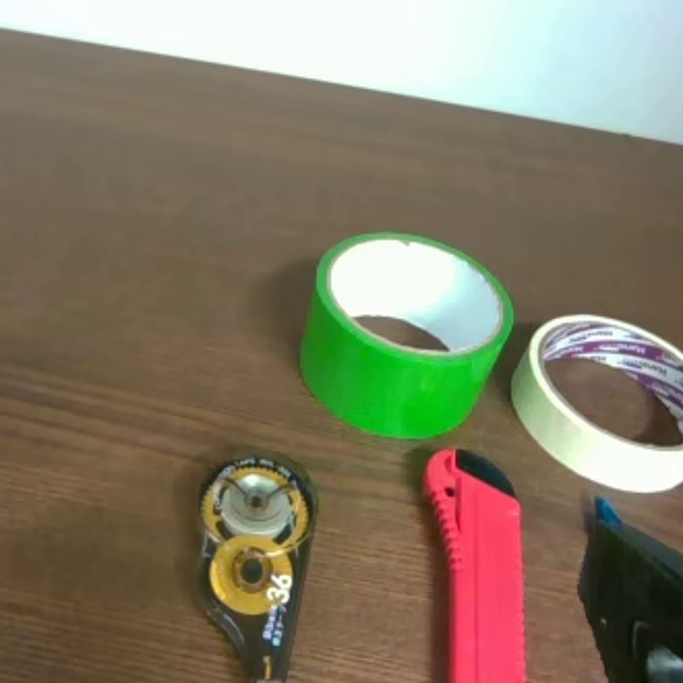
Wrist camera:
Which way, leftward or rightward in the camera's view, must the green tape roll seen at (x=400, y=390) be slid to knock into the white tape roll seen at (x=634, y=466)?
rightward

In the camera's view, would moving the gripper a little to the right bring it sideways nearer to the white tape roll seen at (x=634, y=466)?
yes

